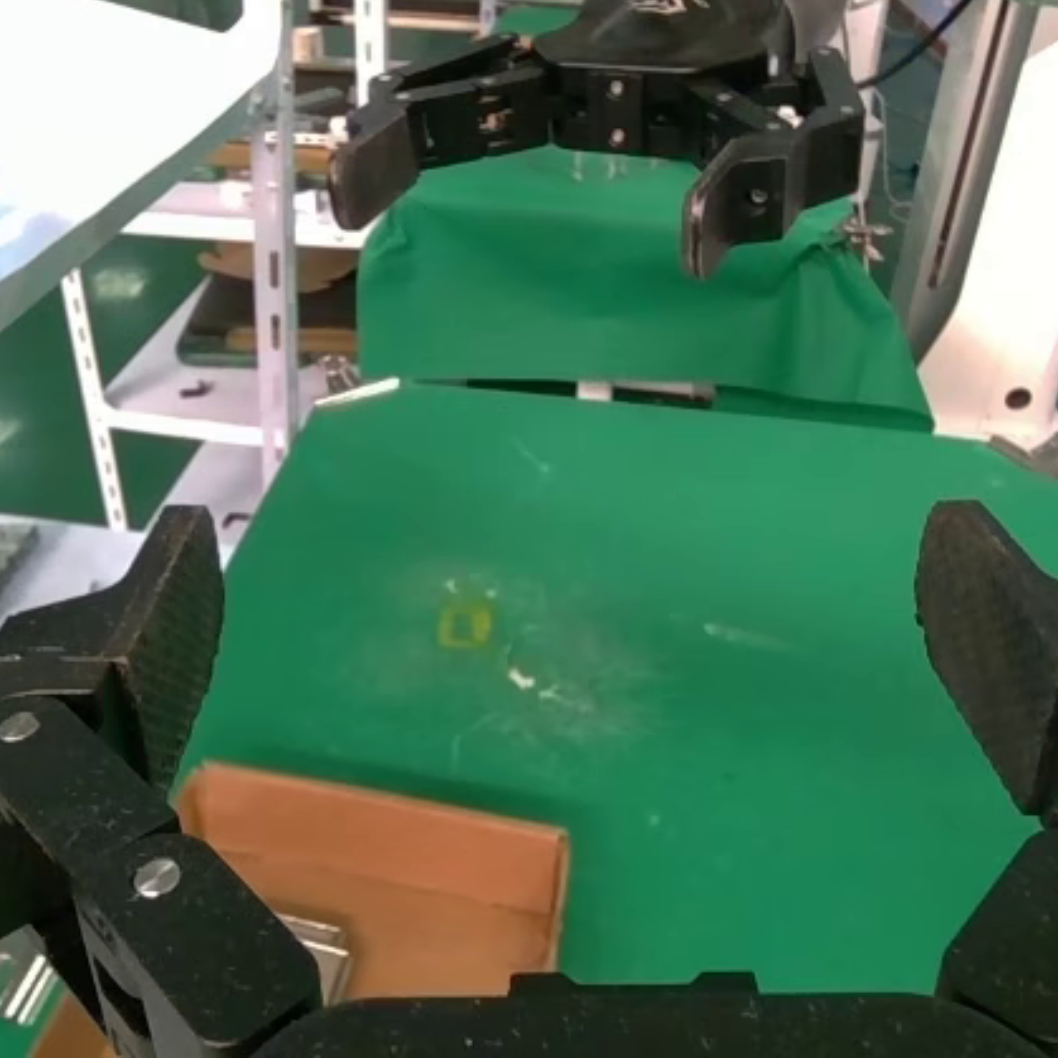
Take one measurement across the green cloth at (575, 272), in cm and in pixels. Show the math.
True span ≈ 63.3 cm
Opposite edges: (364, 252), (884, 303)
Apparent span = √((884 - 364)² + (303 - 252)²) = 522 px
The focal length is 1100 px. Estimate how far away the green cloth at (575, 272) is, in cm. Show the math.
Distance from the camera = focal length × true span / apparent span = 1100 × 63.3 / 522 = 133.4 cm
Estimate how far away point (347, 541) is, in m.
0.734
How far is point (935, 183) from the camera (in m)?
1.844
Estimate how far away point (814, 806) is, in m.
0.576
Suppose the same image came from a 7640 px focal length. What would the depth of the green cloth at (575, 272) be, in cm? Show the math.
Distance from the camera = focal length × true span / apparent span = 7640 × 63.3 / 522 = 926.5 cm
